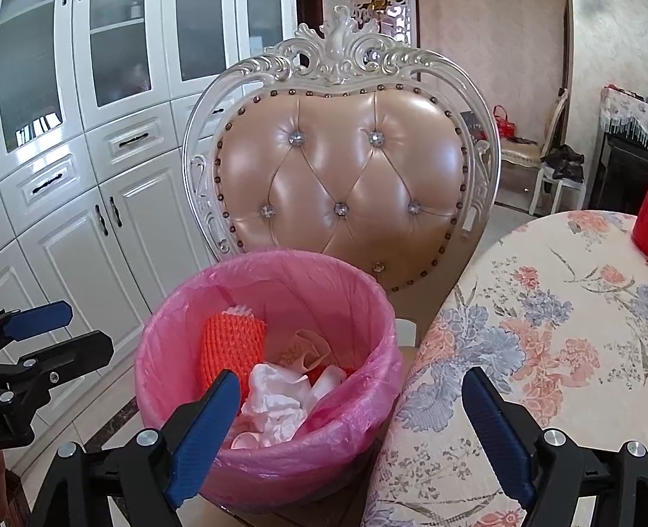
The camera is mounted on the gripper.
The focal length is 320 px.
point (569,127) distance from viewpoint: 1.73 meters
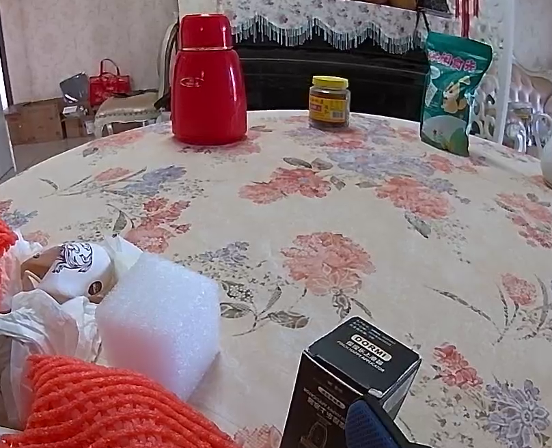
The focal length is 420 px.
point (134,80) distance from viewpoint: 3.76 meters
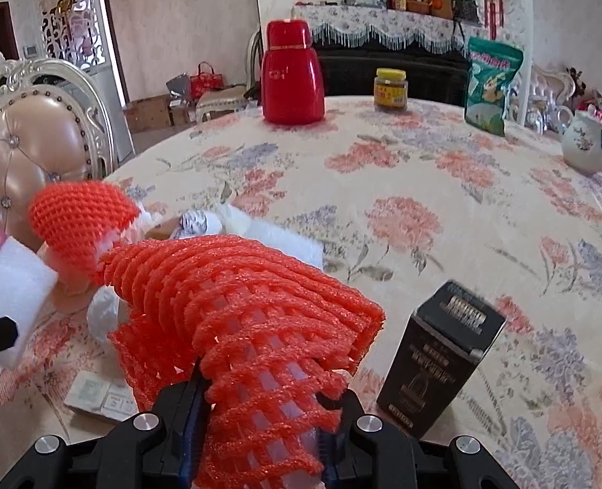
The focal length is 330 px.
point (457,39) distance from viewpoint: 2.03 meters
